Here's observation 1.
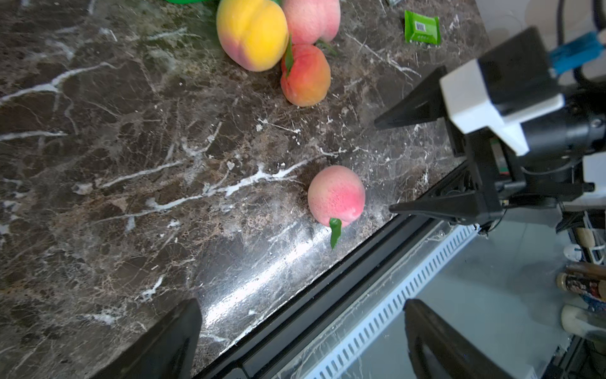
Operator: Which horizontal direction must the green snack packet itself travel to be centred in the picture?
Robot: left
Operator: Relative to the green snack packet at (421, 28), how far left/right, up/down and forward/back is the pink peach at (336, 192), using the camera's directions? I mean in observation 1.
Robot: 188 mm left; 288 mm down; 149 mm back
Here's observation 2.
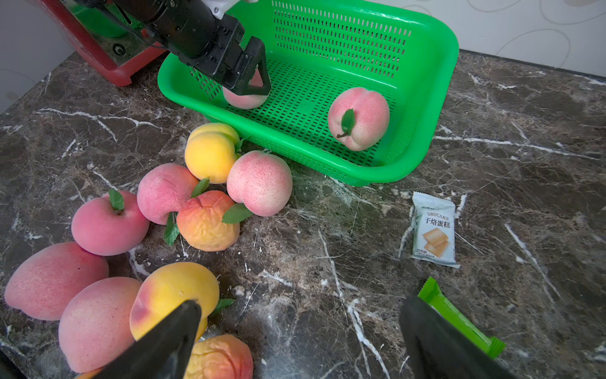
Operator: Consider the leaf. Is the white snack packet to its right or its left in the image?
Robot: right
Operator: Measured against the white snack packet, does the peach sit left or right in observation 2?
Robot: left
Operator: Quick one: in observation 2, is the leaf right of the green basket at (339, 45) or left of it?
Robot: left
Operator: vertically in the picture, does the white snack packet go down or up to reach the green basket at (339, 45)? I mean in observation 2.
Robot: up
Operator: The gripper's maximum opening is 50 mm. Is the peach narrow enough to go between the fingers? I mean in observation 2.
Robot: no
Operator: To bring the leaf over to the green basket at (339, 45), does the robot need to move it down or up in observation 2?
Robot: up
